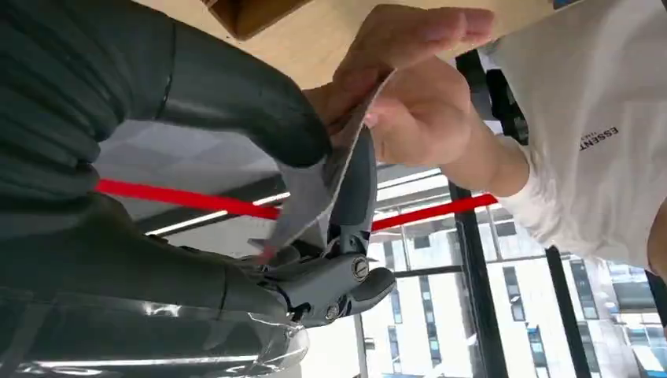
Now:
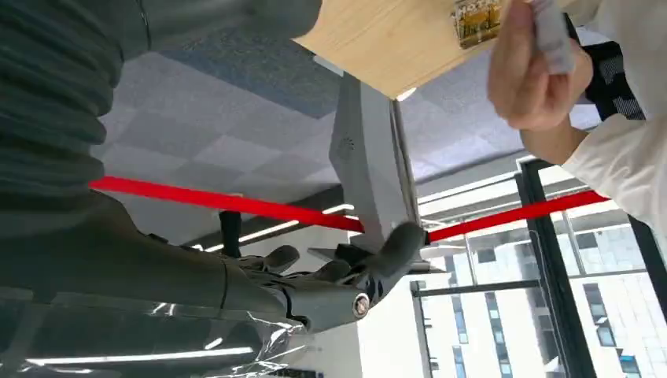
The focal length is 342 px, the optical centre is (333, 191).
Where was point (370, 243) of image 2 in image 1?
[309, 237]
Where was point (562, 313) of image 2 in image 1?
[482, 294]
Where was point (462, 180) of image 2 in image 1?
[401, 172]
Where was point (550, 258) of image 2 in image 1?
[472, 246]
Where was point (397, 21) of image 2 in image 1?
[329, 52]
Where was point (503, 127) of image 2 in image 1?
hidden
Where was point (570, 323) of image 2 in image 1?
[488, 302]
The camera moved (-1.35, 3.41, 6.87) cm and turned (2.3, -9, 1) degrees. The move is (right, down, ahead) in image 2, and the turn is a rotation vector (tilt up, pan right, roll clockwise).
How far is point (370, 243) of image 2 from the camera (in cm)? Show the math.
Match in image 1: (309, 237)
Lens distortion: small
With the camera's turn undone = (309, 237) rotated by (-2.3, 9, -1) degrees = (364, 251)
Shift in y = 251 - 243 = 8 px, too small to triangulate
Estimated depth: about 121.5 cm
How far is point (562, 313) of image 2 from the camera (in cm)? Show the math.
Match in image 1: (482, 294)
Lens distortion: small
With the camera's turn undone = (482, 294) rotated by (-2.3, 9, -1) degrees = (556, 316)
Shift in x = 556 - 562 = -6 px, too small to triangulate
Estimated depth: about 247.7 cm
